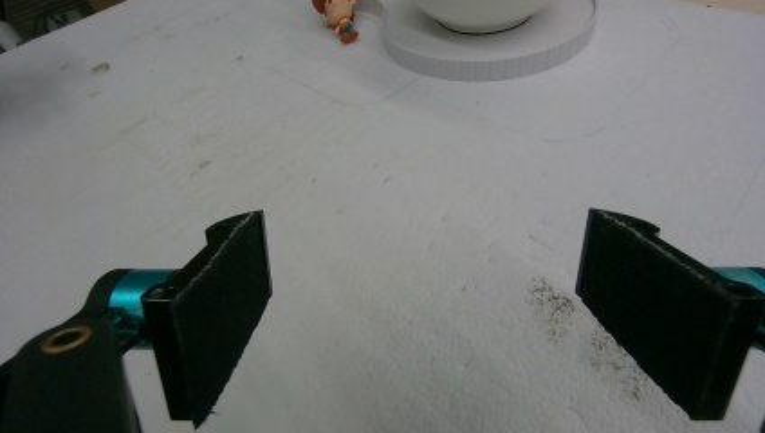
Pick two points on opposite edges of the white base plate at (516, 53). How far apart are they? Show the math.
Actual size ≈ 14.9 cm
Opposite edges: (385, 40), (589, 40)
Size in pixels = 589 - 385 = 204 px
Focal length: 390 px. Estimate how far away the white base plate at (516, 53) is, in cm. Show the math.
Distance from the camera = focal length * actual size / size in pixels = 390 * 14.9 / 204 = 28.5 cm
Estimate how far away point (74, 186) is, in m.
0.264
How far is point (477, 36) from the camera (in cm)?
28.9
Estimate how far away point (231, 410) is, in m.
0.153
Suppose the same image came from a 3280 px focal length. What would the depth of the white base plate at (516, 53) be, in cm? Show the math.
Distance from the camera = focal length * actual size / size in pixels = 3280 * 14.9 / 204 = 239.6 cm
